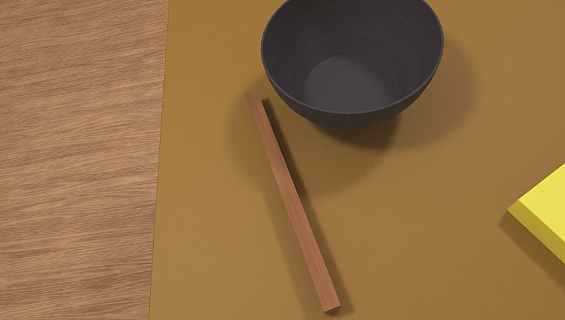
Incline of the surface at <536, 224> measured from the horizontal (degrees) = 90
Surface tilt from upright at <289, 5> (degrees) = 5
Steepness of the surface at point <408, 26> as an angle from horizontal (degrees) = 69
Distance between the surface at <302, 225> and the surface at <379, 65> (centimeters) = 20.9
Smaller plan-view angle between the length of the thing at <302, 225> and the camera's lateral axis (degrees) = 71
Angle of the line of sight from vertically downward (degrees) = 28
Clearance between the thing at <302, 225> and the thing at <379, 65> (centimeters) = 2.6
